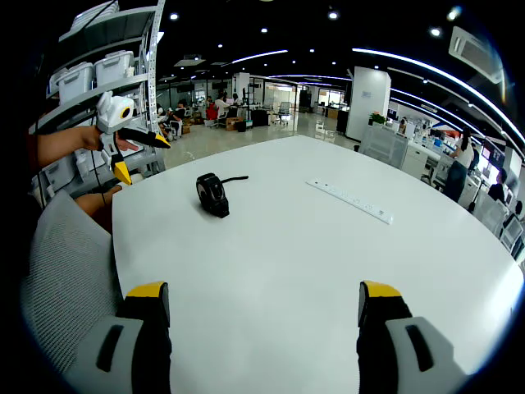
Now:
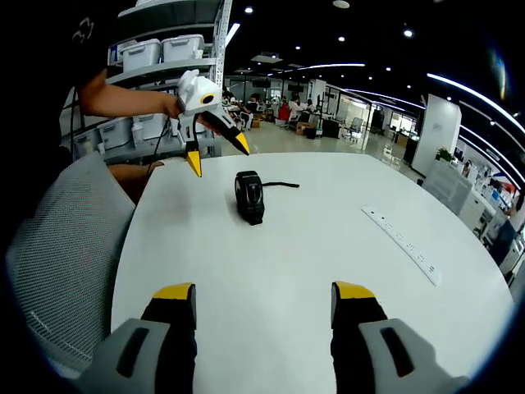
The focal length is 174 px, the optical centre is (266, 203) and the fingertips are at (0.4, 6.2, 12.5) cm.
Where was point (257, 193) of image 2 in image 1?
[220, 190]
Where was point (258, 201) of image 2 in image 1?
[222, 197]
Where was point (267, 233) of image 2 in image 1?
[236, 221]
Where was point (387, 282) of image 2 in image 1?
[349, 238]
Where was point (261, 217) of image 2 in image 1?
[227, 209]
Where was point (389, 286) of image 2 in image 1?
[352, 242]
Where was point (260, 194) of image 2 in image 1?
[222, 191]
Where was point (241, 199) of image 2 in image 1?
[207, 199]
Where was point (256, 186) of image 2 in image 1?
[218, 185]
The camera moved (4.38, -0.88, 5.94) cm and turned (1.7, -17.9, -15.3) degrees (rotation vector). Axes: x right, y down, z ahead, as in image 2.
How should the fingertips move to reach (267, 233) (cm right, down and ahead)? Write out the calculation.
In image 1: (236, 221)
Lens distortion: small
Without the rotation = (236, 221) rotated by (-1.7, 17.9, 15.3) degrees = (286, 225)
Shift in x = 286 − 267 = 19 px
Pixels from centre = 286 − 266 = 20 px
Depth = (focal length × move right − pixels from centre × move ahead) / shift = (174 × 4.38 − 20 × 5.94) / 19 = (762.12 − 118.8) / 19 = 643.32 / 19 = 33.9 cm
Right of the camera ≈ 0.3 cm
Down from the camera ≈ 6.0 cm
Offset = (right, down, depth) − fingertips = (0.3, 6.0, 33.9) − (0.4, 6.2, 12.5) = (-0.1, -0.2, 21.4) cm
Between the fingers? no
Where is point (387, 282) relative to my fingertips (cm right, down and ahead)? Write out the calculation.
In image 1: (349, 238)
Lens distortion: too large to triangulate
Estimated depth ≈ 23.4 cm
Right of the camera ≈ 22.1 cm
Down from the camera ≈ 14.4 cm
Offset = (right, down, depth) − fingertips = (22.1, 14.4, 23.4) − (0.4, 6.2, 12.5) = (21.7, 8.2, 10.9) cm
Between the fingers? no
